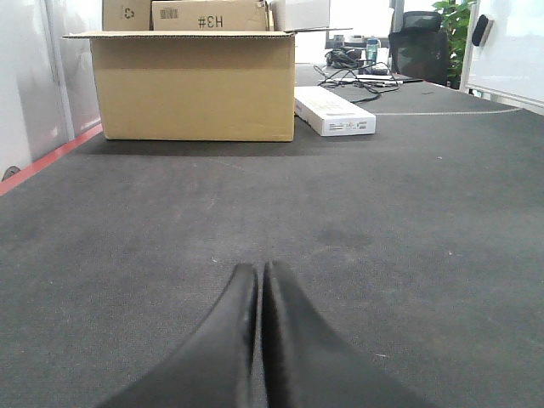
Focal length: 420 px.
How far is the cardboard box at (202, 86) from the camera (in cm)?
93.0
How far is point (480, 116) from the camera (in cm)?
123.0
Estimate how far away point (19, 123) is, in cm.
85.0
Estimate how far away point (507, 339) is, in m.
0.356
